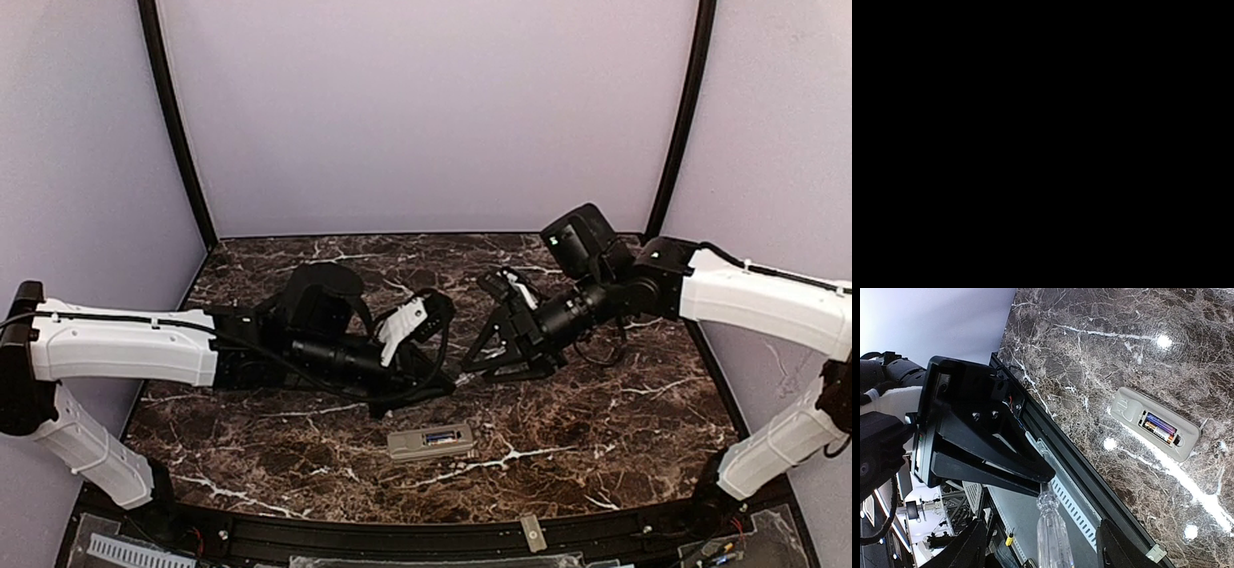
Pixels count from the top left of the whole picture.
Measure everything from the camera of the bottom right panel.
The left-right offset of the batteries seen at (x=1161, y=428) with respect to the end effector is 14.7 cm to the right.
Only counting the approach direction, the batteries seen at (x=1161, y=428) is forward of the fingertip plane by 13.5 cm.
